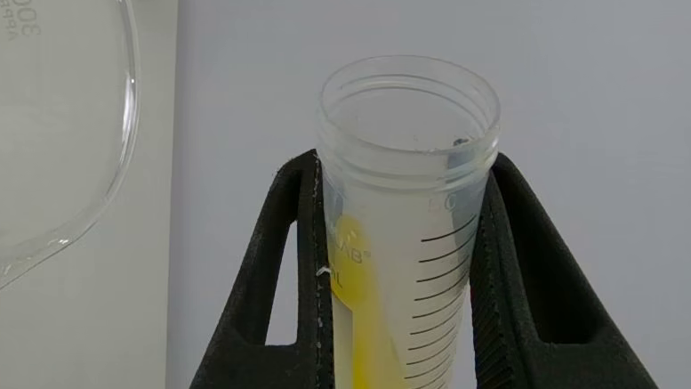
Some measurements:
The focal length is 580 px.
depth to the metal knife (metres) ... Not found.
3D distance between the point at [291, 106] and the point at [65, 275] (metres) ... 0.178
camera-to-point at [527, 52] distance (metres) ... 0.362
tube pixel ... [405, 220]
